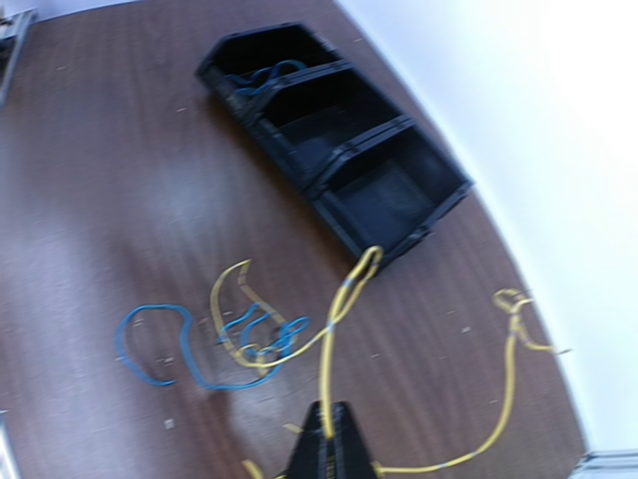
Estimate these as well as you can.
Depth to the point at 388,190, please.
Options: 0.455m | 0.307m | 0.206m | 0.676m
0.455m
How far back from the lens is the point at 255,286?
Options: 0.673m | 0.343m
0.343m
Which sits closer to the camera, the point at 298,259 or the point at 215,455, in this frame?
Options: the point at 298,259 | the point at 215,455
the point at 215,455
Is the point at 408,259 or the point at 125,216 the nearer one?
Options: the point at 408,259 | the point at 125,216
the point at 125,216
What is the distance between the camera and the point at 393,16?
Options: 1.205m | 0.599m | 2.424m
0.599m
